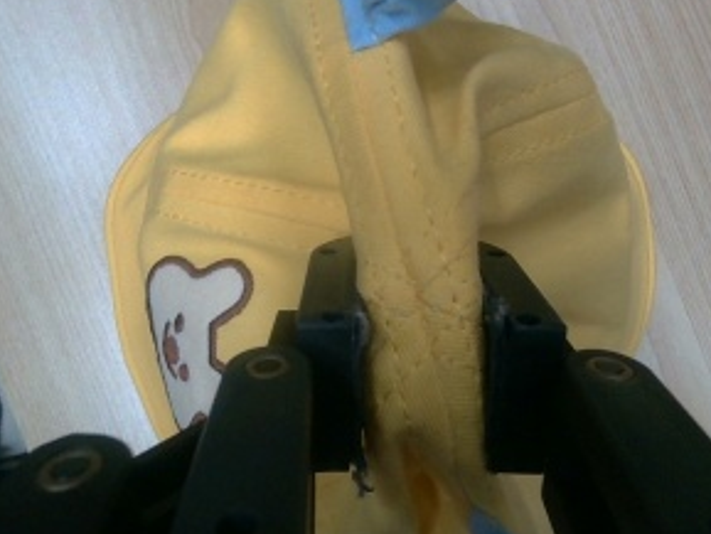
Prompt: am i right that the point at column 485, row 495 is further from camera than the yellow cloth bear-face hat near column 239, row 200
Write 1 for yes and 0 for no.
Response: 0

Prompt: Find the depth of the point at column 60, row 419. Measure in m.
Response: About 0.20 meters.

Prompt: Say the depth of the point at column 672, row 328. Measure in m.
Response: Approximately 0.22 meters.

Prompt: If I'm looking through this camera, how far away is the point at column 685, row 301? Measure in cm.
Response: It's roughly 22 centimeters from the lens.

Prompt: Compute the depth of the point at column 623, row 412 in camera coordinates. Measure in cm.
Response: Somewhere near 6 centimeters.

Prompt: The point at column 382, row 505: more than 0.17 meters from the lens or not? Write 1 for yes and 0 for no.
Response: 0

